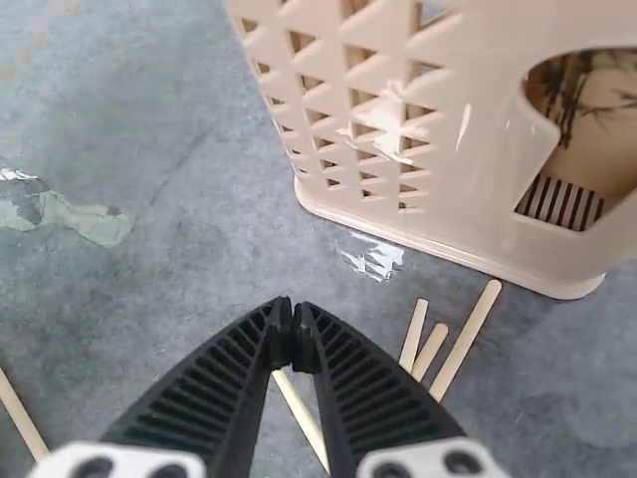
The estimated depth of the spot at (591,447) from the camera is 175 millimeters.
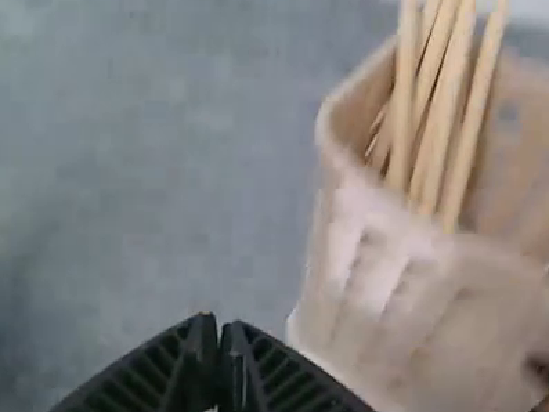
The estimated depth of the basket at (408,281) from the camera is 193 millimeters.
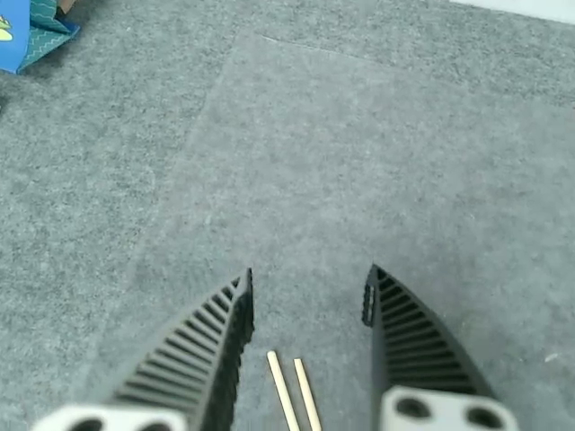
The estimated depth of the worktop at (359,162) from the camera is 327 millimeters.
